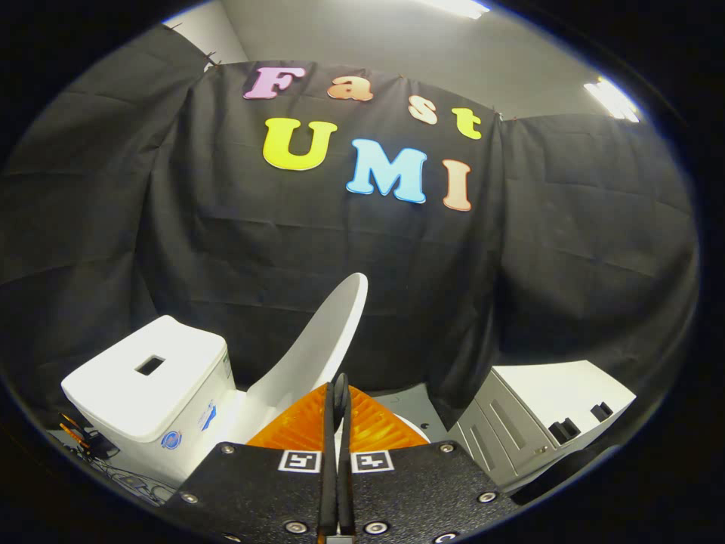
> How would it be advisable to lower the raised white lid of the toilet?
Slowly and gently, without dropping it.
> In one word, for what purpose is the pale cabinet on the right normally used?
Storage
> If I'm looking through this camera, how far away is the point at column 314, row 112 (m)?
It's roughly 0.981 m from the lens.
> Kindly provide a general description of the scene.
A white toilet with its lid raised stands on the left, and a pale cabinet stands on the right. Black fabric hangs behind them, bearing colourful letters that read "Fast UMI". A gripper with orange parts and two square markers is visible in the foreground.
